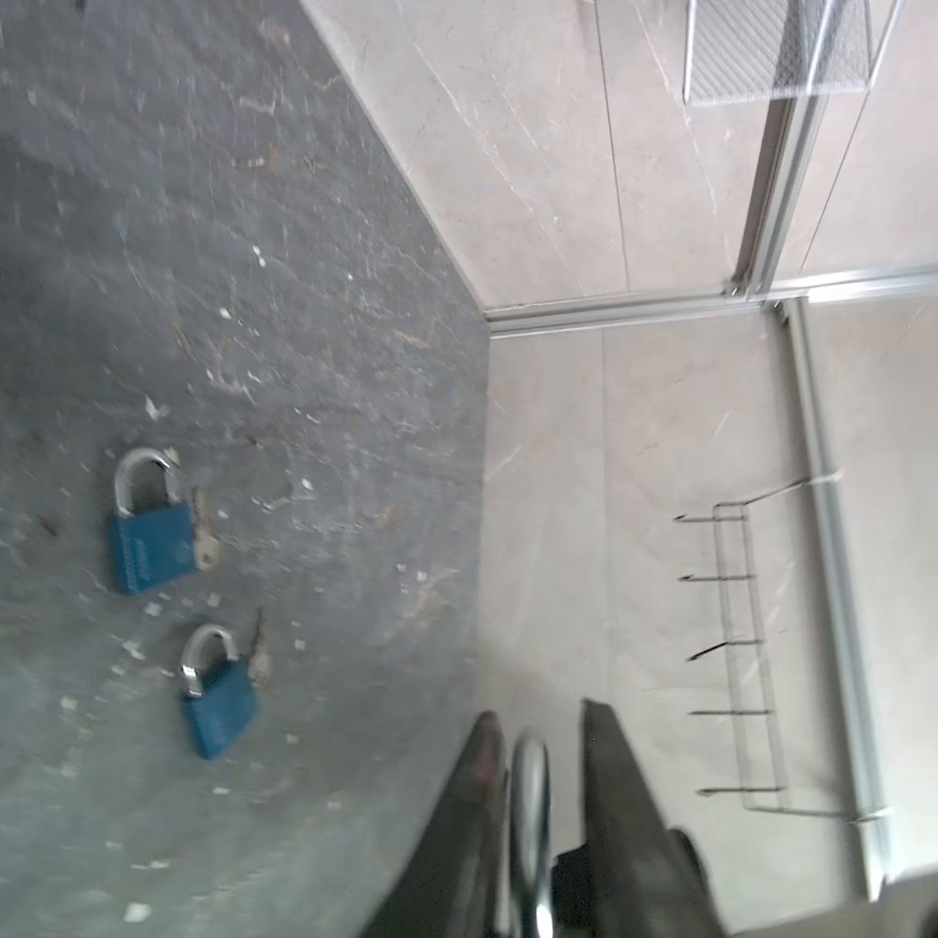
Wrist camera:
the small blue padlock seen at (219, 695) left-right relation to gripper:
left
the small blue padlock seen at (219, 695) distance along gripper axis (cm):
13.9
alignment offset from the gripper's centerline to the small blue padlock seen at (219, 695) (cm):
17.4 left, 15.4 down
